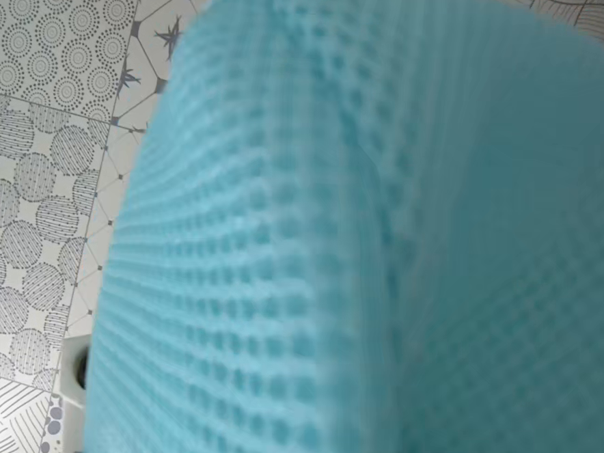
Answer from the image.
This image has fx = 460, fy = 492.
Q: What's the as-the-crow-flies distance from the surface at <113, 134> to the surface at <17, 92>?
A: 14.2 cm
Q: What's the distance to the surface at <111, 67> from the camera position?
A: 59.1 cm
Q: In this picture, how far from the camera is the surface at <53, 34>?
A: 58.2 cm
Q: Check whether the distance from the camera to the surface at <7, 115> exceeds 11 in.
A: Yes
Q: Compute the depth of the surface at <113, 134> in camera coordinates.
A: 58.6 cm
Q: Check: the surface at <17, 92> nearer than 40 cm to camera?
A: No
